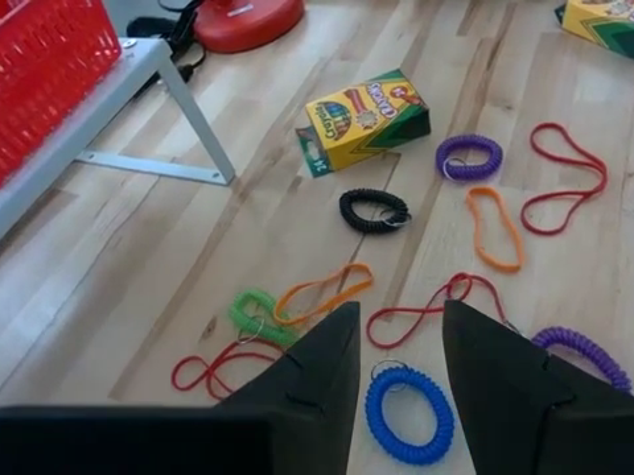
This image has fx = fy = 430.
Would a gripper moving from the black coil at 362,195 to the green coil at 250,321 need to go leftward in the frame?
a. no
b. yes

b.

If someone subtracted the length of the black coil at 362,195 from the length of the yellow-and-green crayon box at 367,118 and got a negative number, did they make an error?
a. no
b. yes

b.

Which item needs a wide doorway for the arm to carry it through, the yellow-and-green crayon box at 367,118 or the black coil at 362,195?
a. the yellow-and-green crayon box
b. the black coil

a.

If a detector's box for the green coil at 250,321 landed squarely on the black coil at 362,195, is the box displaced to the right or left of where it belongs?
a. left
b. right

b.

